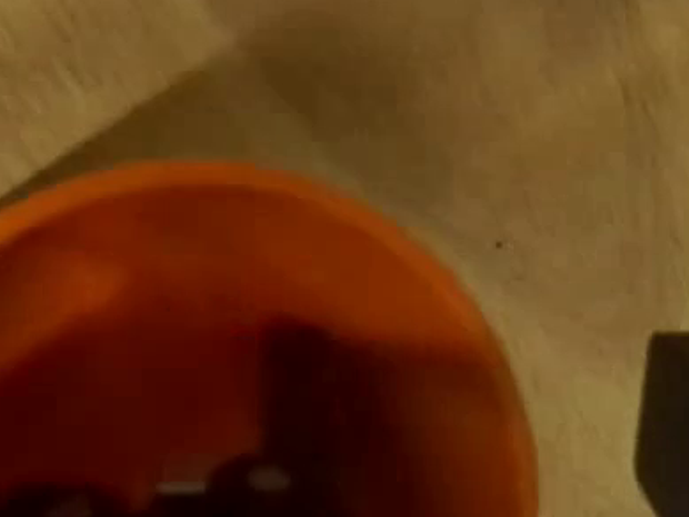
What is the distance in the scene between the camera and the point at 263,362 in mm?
184

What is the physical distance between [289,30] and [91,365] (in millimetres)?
61

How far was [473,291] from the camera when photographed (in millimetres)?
219

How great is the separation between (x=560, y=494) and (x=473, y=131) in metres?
0.07

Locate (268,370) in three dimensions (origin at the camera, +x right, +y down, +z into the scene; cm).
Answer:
(-1.1, 1.6, 18.5)

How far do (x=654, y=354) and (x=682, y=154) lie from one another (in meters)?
0.06

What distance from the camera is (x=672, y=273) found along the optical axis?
8.78 inches

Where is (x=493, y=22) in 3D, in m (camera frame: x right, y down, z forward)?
(0.023, -0.037, 0.206)

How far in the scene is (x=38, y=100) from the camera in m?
0.20

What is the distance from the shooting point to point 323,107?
20.6 cm

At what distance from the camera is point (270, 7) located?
0.658 ft

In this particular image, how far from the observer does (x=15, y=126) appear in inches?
7.89

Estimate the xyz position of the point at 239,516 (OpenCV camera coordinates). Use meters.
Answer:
(-0.010, 0.024, 0.119)

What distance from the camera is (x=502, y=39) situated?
20.7 centimetres

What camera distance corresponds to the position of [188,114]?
20.3 cm
